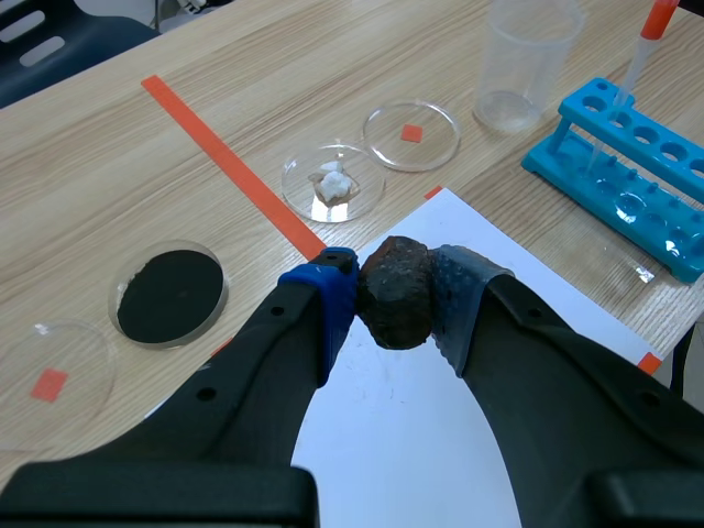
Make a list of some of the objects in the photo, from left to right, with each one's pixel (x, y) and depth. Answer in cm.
1. clear petri dish: [54, 381], 30.3 cm
2. dark blue chair: [90, 41], 98.5 cm
3. clear petri dish: [168, 294], 33.2 cm
4. clear petri dish: [301, 176], 39.5 cm
5. white chunk: [334, 184], 37.4 cm
6. white paper sheet: [392, 439], 28.2 cm
7. clear petri dish: [411, 135], 42.1 cm
8. clear plastic cup: [528, 43], 34.9 cm
9. plastic dropper: [633, 74], 30.3 cm
10. blue test tube rack: [651, 217], 35.3 cm

